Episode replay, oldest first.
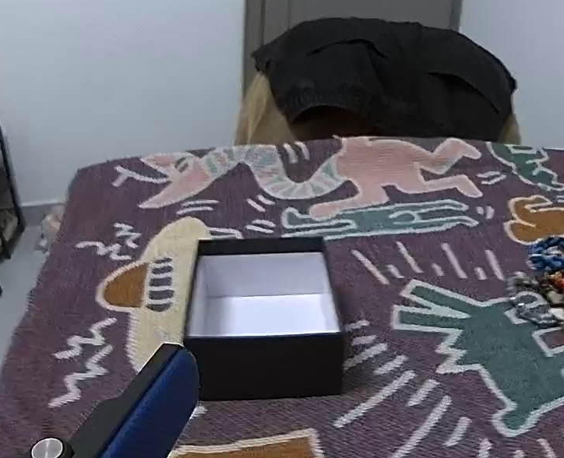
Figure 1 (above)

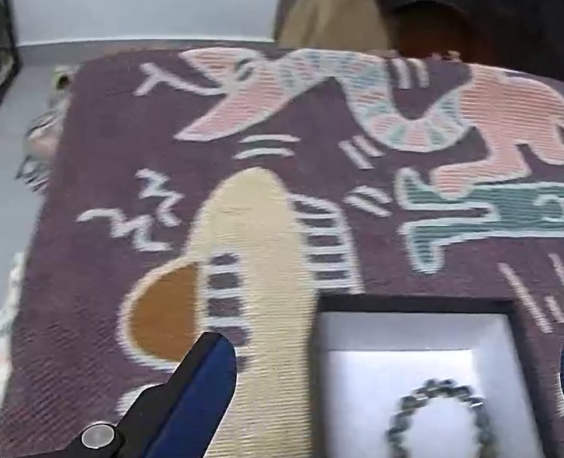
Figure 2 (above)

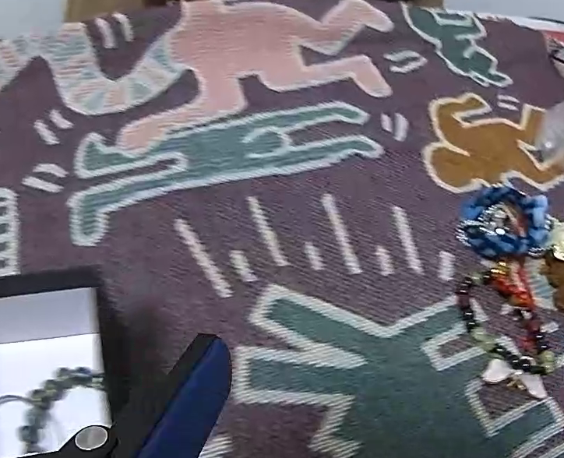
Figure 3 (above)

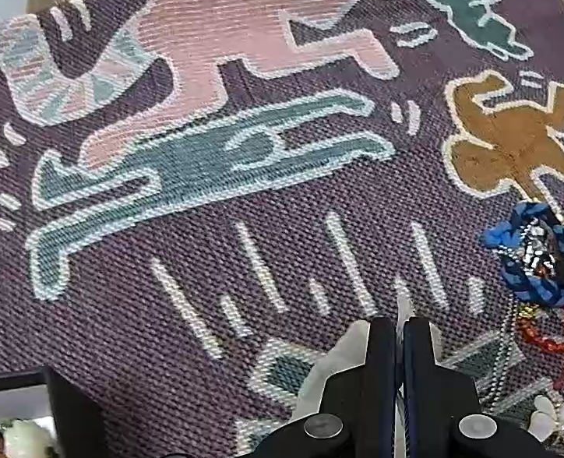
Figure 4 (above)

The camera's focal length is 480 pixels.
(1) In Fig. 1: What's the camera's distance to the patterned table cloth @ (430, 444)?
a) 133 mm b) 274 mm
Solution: b)
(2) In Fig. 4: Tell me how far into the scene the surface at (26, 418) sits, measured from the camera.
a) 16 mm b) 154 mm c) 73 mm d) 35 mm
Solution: b)
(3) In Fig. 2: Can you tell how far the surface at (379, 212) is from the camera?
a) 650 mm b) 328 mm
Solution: b)
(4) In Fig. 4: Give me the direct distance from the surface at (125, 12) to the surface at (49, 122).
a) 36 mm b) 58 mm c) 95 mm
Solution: c)
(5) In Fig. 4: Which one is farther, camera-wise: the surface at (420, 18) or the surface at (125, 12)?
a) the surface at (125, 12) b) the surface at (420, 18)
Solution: b)
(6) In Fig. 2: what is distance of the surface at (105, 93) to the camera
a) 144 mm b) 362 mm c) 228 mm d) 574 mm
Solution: b)
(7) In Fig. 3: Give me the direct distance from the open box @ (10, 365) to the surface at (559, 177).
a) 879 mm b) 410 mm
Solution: b)
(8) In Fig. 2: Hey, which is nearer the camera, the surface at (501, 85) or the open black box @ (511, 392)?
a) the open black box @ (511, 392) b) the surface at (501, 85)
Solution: a)
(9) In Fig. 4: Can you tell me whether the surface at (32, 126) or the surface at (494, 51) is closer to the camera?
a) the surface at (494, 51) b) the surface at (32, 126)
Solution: b)
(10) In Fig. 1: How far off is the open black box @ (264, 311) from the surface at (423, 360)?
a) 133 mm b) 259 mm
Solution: a)
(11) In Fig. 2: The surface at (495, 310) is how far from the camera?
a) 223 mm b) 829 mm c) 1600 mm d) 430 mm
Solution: a)
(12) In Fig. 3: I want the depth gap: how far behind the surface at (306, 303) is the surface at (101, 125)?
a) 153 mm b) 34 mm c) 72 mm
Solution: c)
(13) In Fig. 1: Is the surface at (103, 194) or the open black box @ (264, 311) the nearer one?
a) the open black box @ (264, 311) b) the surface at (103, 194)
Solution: a)
